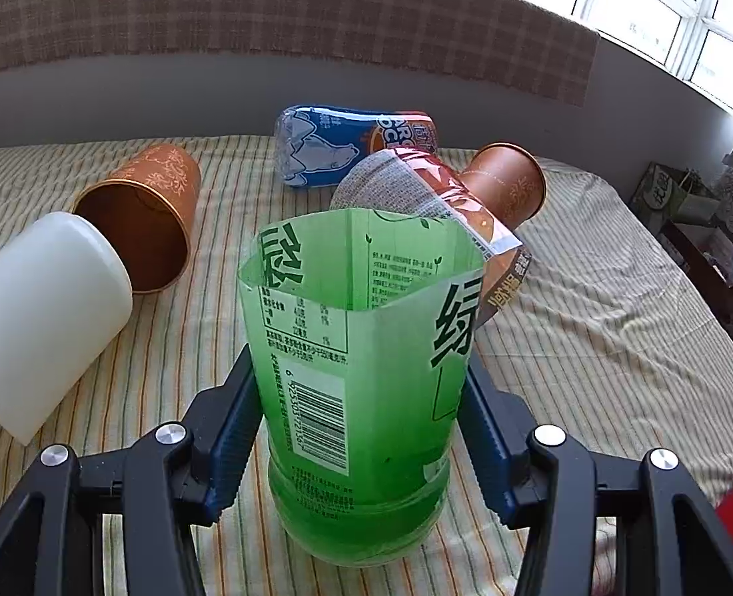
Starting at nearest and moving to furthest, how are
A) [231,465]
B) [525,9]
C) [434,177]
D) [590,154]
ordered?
1. [231,465]
2. [434,177]
3. [525,9]
4. [590,154]

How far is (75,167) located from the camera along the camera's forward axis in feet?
0.909

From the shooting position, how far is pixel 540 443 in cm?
7.9

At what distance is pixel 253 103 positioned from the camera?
16.77 inches

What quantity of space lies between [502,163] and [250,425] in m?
0.265

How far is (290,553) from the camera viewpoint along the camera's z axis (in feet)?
0.467

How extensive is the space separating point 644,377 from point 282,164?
31.4 centimetres

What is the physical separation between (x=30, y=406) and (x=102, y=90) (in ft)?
1.325

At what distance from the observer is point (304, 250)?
114mm

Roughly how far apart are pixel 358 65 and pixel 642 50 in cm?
165.3

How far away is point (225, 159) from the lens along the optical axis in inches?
12.83

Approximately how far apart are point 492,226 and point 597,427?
0.141 meters

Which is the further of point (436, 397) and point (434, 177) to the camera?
point (434, 177)

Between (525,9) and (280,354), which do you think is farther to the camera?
(525,9)

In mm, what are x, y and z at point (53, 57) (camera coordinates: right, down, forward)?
(-359, -262, 304)

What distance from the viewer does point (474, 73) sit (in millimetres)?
461

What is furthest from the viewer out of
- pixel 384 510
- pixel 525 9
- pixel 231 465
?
pixel 525 9

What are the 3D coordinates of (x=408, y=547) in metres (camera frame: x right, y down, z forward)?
(0.014, 0.085, 0.120)

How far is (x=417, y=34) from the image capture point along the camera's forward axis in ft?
1.345

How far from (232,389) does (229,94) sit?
422 mm

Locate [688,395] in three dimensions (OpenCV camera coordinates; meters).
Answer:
(0.244, 0.083, 0.237)

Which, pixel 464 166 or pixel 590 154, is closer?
pixel 464 166

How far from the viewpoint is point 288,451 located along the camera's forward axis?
106 mm
